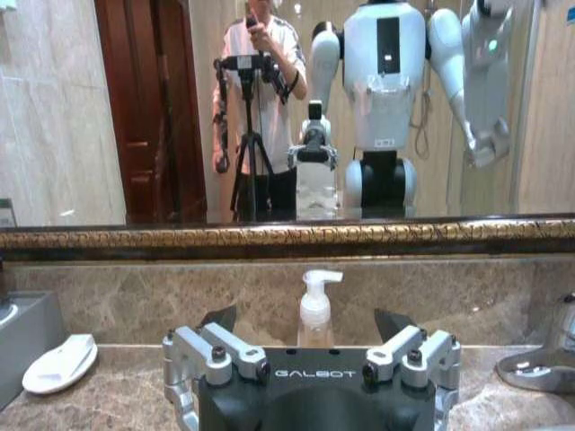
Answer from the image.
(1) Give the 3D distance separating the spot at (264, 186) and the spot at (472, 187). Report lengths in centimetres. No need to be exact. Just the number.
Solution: 188
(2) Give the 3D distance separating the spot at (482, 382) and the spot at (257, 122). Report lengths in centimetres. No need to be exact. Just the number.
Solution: 127
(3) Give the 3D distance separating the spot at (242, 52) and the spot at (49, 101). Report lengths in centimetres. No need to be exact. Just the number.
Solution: 89
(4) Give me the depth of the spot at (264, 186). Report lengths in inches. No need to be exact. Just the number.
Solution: 62
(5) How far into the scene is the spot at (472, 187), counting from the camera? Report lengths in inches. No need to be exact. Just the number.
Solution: 97
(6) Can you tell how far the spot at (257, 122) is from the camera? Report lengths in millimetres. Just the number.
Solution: 1496
